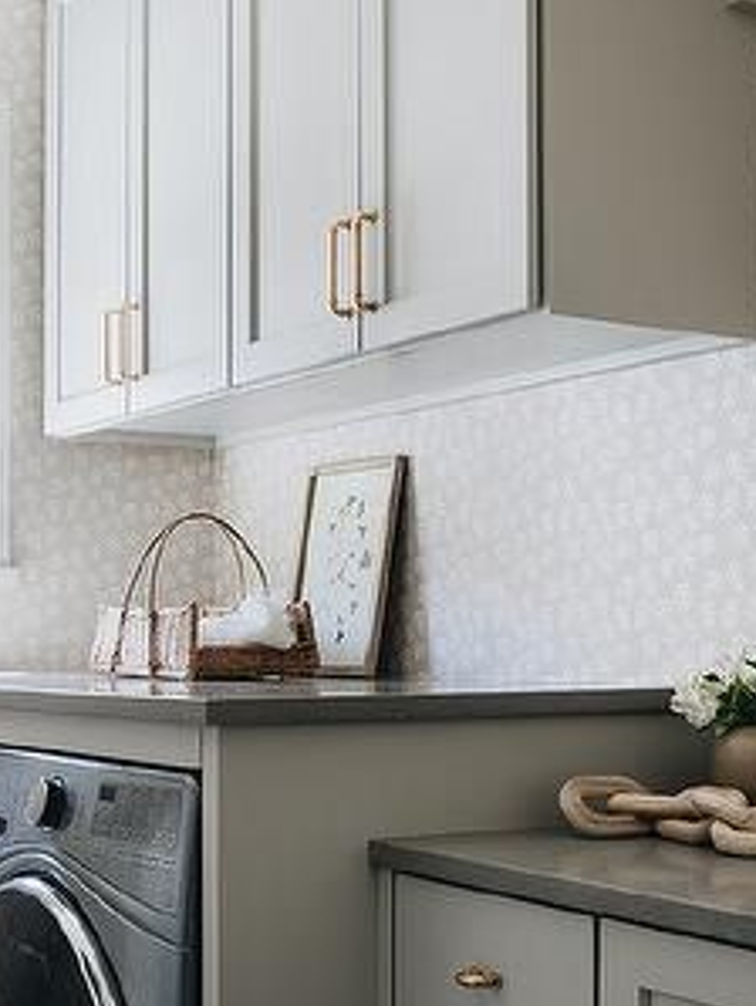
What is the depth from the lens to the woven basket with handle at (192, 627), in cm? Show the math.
Edge pixels: (93, 636), (315, 634)
Actual span parallel to the image plane ≈ 32.5 cm
Span in pixels = √((315 - 93)² + (636 - 634)²) = 222 px
Focal length ≈ 1690 px
Depth = focal length · actual span / span in pixels = 1690 · 32.5 / 222 = 247.4 cm
